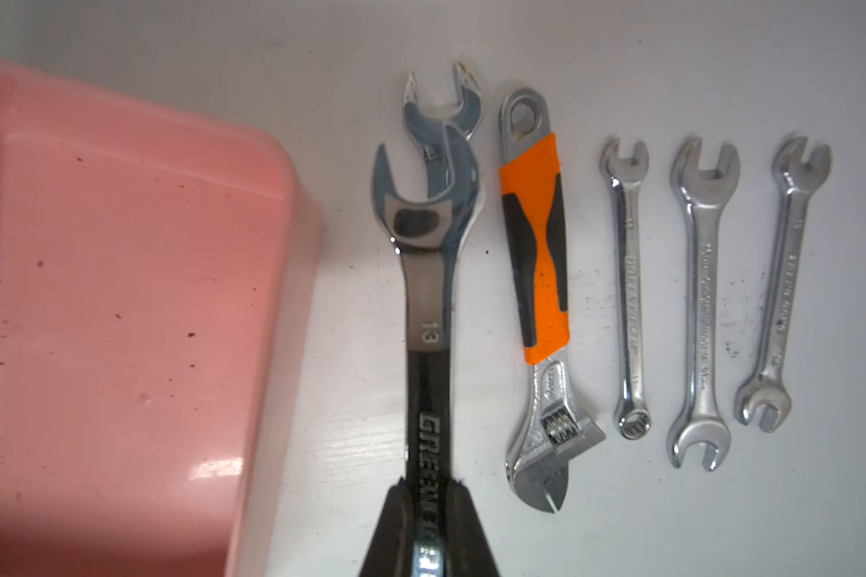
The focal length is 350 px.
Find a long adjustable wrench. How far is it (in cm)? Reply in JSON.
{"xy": [559, 432], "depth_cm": 20.4}
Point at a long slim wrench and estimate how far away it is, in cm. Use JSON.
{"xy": [703, 189], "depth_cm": 19.4}
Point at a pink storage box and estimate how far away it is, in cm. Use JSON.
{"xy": [118, 224], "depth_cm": 16.6}
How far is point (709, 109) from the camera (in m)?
0.19
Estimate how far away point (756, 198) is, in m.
0.20
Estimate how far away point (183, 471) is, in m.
0.19
